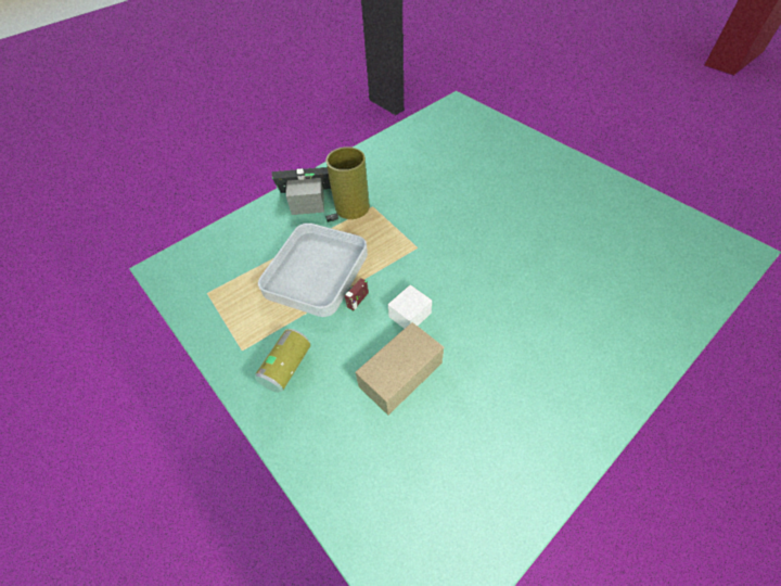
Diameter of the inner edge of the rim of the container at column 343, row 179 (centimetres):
9.2 cm
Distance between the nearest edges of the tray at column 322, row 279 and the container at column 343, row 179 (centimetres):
7.9 cm
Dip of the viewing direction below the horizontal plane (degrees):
53 degrees
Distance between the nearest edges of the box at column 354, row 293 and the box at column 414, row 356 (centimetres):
15.2 cm
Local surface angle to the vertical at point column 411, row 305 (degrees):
90 degrees
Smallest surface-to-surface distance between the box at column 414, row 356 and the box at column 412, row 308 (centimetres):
1.7 cm
